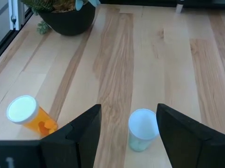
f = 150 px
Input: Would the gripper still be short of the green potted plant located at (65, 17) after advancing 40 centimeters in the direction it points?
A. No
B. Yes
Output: A
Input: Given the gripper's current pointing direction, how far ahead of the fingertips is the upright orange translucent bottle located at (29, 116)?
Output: 1.7 centimeters.
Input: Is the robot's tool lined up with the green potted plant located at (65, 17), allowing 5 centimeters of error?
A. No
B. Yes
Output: A
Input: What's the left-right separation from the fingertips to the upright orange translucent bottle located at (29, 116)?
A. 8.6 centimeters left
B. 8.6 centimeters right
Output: A
